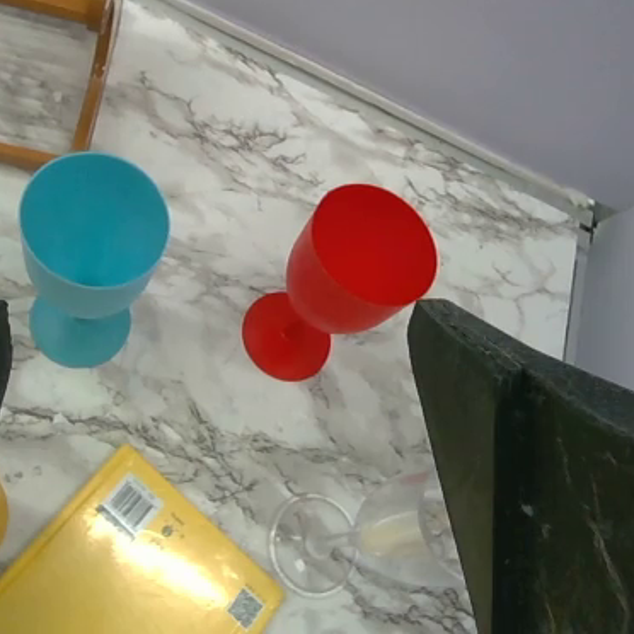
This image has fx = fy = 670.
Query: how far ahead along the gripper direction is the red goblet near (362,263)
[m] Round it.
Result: The forward offset of the red goblet near (362,263) from the gripper's fingertips along the gripper's pointing direction is 0.18 m.
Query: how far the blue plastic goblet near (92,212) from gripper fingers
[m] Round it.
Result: The gap from the gripper tips to the blue plastic goblet near (92,212) is around 0.28 m.
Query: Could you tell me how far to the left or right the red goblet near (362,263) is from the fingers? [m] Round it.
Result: The sideways correction needed to align the end effector with the red goblet near (362,263) is 0.09 m right.
